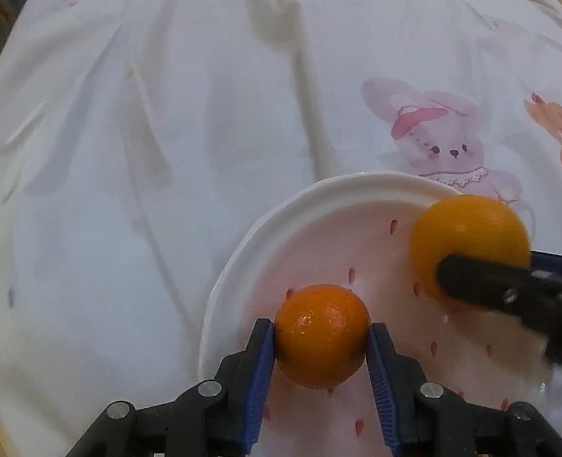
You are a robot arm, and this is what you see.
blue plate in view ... no
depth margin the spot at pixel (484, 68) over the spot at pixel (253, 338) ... 12.5 centimetres
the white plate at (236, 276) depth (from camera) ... 13.7 centimetres
